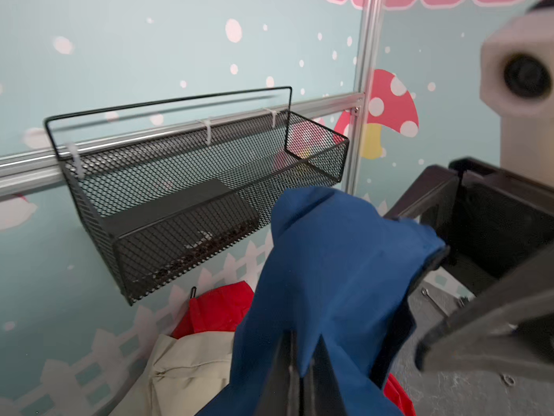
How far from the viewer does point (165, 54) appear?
38.0 centimetres

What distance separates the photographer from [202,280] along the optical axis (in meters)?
0.57

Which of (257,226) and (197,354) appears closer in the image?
(257,226)

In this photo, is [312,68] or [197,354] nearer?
[197,354]

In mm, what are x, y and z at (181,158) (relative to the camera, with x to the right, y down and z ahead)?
(-139, -69, 406)

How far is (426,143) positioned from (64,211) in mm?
725

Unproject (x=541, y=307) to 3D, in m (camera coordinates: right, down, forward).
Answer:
(0.096, 0.034, 0.089)

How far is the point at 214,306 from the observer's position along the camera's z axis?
0.55 meters

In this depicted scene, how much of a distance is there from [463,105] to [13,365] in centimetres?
87.9

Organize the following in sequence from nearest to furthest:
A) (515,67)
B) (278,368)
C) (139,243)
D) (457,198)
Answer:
1. (278,368)
2. (515,67)
3. (457,198)
4. (139,243)

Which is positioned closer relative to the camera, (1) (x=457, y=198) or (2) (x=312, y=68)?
(1) (x=457, y=198)

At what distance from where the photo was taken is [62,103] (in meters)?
0.33

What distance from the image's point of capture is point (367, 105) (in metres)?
0.72

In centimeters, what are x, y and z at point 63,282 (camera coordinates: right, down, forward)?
(-28.6, 9.2, 39.0)

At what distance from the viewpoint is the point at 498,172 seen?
0.470 feet

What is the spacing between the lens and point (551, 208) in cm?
11.4

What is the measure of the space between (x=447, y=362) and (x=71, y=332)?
19.48 inches

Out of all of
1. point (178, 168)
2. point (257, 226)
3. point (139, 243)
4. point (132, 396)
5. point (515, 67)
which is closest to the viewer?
point (515, 67)

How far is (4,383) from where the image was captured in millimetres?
381

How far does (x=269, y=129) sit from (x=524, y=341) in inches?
18.12

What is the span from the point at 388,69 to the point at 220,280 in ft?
2.09

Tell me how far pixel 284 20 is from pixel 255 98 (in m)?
0.15

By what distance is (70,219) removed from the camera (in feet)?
1.22
